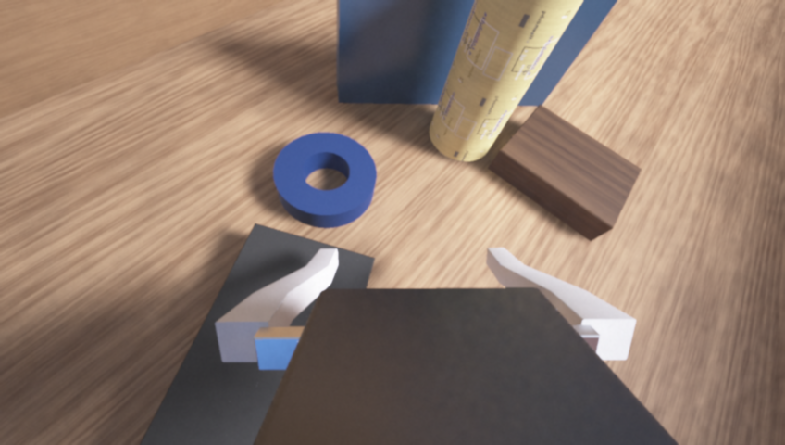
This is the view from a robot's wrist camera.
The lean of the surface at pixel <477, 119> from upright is 0°.
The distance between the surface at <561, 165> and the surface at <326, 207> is 182 millimetres.
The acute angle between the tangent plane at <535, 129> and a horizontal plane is 0°.
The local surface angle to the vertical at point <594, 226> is 0°.
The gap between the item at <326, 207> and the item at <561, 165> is 97 millimetres.
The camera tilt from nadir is 29°.
